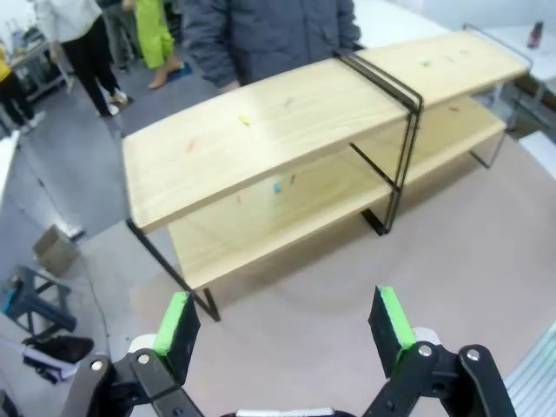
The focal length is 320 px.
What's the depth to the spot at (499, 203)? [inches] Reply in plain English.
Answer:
Estimated at 26.8 inches.
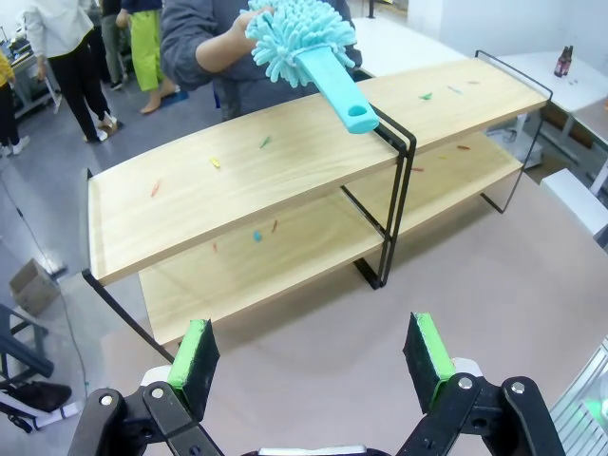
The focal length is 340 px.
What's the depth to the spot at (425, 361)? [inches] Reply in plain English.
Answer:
Estimated at 4.4 inches.
